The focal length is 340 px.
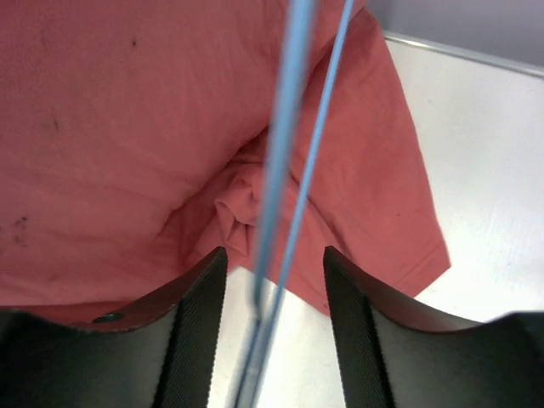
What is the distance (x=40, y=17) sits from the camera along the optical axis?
0.405 feet

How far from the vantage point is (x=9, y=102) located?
5.16 inches

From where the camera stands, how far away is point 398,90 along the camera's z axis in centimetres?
38.0

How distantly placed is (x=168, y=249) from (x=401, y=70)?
1.104 ft

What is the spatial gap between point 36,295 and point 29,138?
9.5 centimetres

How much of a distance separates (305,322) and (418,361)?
1.023 ft

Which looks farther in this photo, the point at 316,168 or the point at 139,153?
the point at 316,168

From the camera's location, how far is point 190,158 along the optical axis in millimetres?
271

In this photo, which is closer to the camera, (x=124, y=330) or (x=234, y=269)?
(x=124, y=330)

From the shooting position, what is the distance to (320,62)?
0.393 m

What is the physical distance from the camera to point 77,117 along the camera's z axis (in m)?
0.161

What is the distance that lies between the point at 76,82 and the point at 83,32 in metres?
0.022

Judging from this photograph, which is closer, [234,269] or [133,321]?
[133,321]

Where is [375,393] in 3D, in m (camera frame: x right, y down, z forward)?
(0.022, 0.043, 0.077)

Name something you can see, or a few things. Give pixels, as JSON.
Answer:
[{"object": "hanger", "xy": [282, 127]}]

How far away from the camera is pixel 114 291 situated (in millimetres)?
246

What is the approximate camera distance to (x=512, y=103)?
0.362 m

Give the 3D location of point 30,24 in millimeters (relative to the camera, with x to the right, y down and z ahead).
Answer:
(-92, -68, 122)
